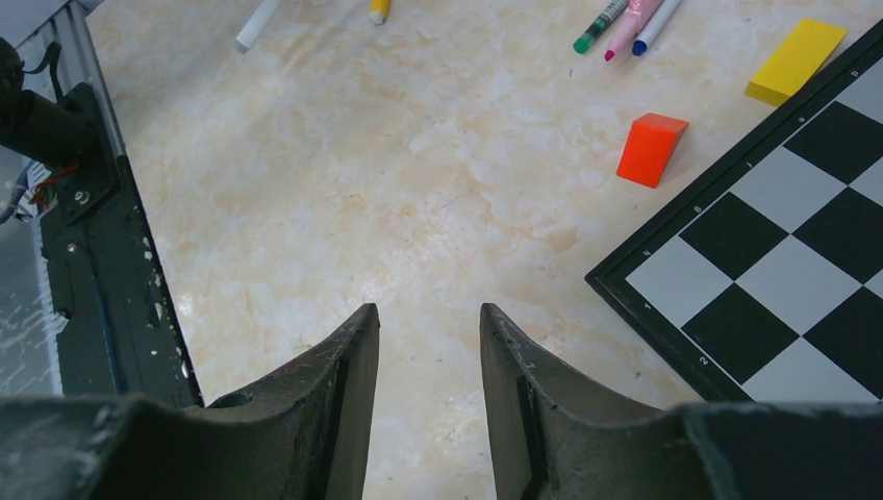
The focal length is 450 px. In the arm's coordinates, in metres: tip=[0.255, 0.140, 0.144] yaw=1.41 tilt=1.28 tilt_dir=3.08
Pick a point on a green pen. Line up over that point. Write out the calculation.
Green pen: at (589, 36)
Spot straight below the gripper: (506, 369)
Offset right in the image ≈ 0.075 m
Offset up in the image ≈ 0.222 m
Image right, in the arm's axes = (cos(yaw), sin(yaw)) = (cos(1.41), sin(1.41)) = (0.160, 0.987)
Image up, in the arm's axes = (-sin(yaw), cos(yaw)) = (-0.987, 0.160)
Move = offset right × image right + offset up × image up = 0.075 × (0.160, 0.987) + 0.222 × (-0.987, 0.160) = (-0.207, 0.110) m
Goal = tip + move = (0.255, 0.140) + (-0.207, 0.110) = (0.048, 0.250) m
Length of the move = √((-0.207)² + 0.110²) = 0.234 m
Lined up before moving (within 0.02 m)? 0.234 ≥ 0.02, so no
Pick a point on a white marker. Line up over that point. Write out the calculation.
White marker: at (648, 35)
Spot straight below the gripper: (506, 369)
Offset right in the image ≈ 0.110 m
Offset up in the image ≈ 0.207 m
Image right, in the arm's axes = (cos(yaw), sin(yaw)) = (cos(1.41), sin(1.41)) = (0.160, 0.987)
Image up, in the arm's axes = (-sin(yaw), cos(yaw)) = (-0.987, 0.160)
Move = offset right × image right + offset up × image up = 0.110 × (0.160, 0.987) + 0.207 × (-0.987, 0.160) = (-0.187, 0.142) m
Goal = tip + move = (0.255, 0.140) + (-0.187, 0.142) = (0.068, 0.282) m
Length of the move = √((-0.187)² + 0.142²) = 0.235 m
Lined up before moving (within 0.02 m)? 0.235 ≥ 0.02, so no
